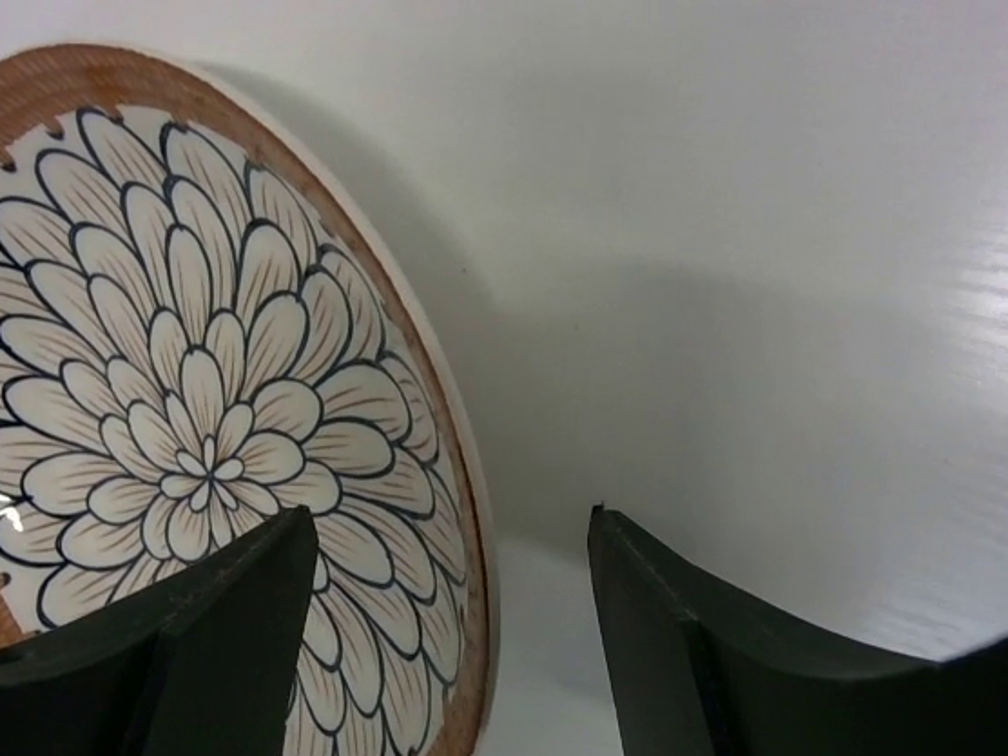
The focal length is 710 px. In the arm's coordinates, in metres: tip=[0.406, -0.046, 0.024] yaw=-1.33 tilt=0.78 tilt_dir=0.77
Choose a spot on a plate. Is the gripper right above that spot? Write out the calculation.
Plate: at (160, 339)
Where the gripper would land: (455, 518)
Error right in the picture ≈ -0.088 m
Error up in the picture ≈ 0.036 m
Picture right, in the arm's axes = (cos(yaw), sin(yaw)) = (cos(-1.33), sin(-1.33)) = (0.238, -0.971)
Picture up, in the arm's axes = (-sin(yaw), cos(yaw)) = (0.971, 0.238)
Move = error right × picture right + error up × picture up = -0.088 × (0.238, -0.971) + 0.036 × (0.971, 0.238) = (0.014, 0.094) m
Target = tip + move = (0.406, -0.046) + (0.014, 0.094) = (0.420, 0.048) m
Length of the move = √(0.014² + 0.094²) = 0.095 m
Lined up (within 0.02 m)? 0.095 ≥ 0.02, so no
